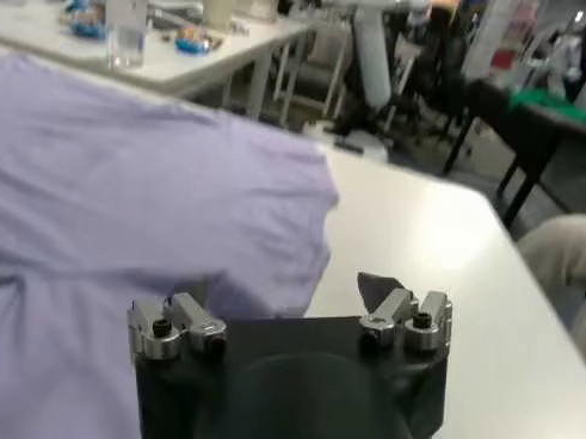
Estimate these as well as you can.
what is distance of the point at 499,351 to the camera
approx. 27.2 centimeters
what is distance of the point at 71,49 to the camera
approx. 58.5 centimeters
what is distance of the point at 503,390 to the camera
approx. 24.3 centimeters
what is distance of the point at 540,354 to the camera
approx. 28.1 centimeters
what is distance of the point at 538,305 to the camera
approx. 33.2 centimeters
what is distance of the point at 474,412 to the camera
approx. 22.5 centimeters
